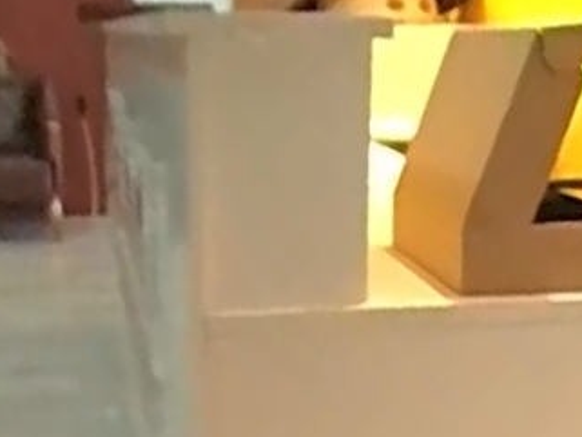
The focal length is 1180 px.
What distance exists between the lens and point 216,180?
1.315 metres

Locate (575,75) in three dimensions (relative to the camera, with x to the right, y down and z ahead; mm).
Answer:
(349, -176, 1440)

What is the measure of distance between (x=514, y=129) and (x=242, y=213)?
0.361 meters

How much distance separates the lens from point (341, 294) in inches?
56.42

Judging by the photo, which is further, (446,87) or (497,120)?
(446,87)

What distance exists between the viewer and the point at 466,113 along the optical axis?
1580 mm

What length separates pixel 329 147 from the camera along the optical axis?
138.1 cm

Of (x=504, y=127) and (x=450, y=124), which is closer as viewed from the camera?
(x=504, y=127)

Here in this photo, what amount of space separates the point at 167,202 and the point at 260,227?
1.422 feet

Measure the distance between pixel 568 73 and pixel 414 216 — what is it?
0.344 metres

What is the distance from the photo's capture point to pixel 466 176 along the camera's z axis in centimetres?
153.4

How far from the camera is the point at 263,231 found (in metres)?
1.374

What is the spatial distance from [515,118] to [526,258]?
17.7 cm

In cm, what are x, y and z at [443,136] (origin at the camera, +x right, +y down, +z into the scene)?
(21.5, -11.5, 166.3)

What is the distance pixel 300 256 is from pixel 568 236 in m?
0.347

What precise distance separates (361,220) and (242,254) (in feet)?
0.505

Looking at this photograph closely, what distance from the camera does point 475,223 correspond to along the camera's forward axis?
1.464 metres

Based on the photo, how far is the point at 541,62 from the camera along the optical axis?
1434mm

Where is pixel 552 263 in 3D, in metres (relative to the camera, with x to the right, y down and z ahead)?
(0.330, 0.057, 1.481)

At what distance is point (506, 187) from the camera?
145.8 cm

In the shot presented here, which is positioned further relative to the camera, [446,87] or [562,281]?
[446,87]
